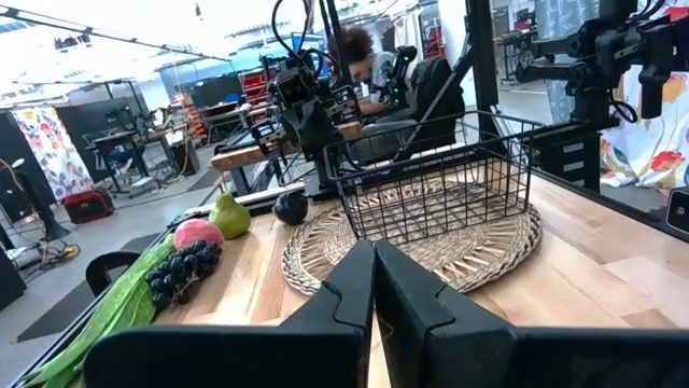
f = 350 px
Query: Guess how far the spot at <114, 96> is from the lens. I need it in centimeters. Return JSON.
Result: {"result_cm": 493.1}
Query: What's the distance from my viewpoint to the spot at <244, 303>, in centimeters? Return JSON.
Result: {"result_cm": 45.3}
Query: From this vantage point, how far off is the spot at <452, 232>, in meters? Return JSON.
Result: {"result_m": 0.490}
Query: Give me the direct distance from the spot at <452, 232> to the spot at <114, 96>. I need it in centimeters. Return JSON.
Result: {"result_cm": 582.4}
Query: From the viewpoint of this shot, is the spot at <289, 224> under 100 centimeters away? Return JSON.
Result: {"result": true}
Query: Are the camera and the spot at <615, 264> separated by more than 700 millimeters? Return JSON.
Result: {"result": false}
